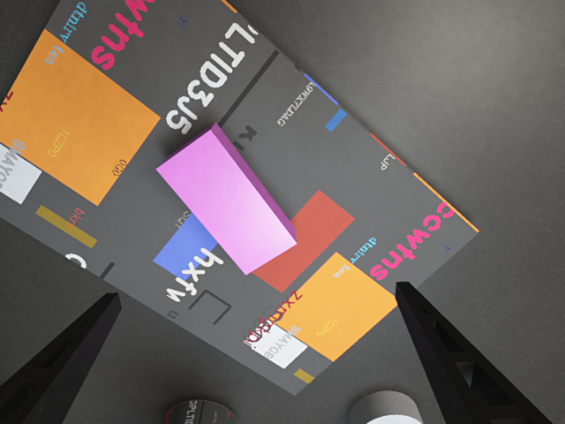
### Looking at this photo, what's the depth of the book at (x=288, y=131)? Reply in plain English.
The camera is separated from the book at (x=288, y=131) by 19.0 cm.

### How far away from the viewer does the spot at (x=495, y=230) sit? Reply in plain English.
Along the camera's viewing axis, the spot at (x=495, y=230) is 22.5 cm out.

### Range to the block at (x=229, y=199)? Reply in plain English.
The estimated depth of the block at (x=229, y=199) from the camera is 18.4 cm.

### Tell me how far into the scene the spot at (x=201, y=91) sits, measured from the camera. Reply in plain English.
Judging by eye, the spot at (x=201, y=91) is 18.1 cm from the camera.

